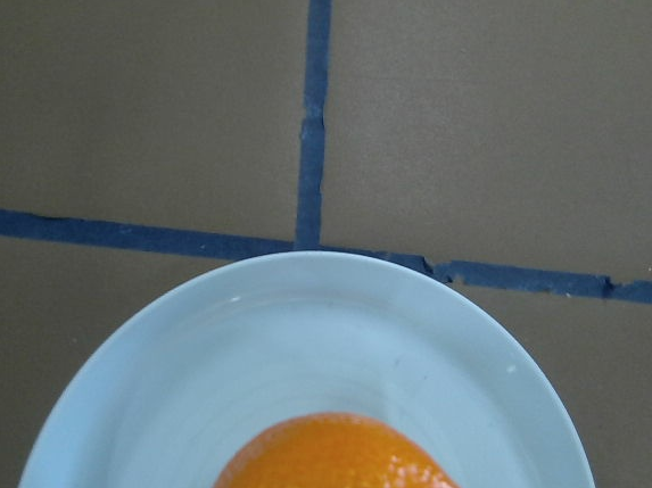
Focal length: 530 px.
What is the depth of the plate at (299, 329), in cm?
17.8
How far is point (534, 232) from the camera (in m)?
0.218
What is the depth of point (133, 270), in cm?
19.4
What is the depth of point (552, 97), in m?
0.234
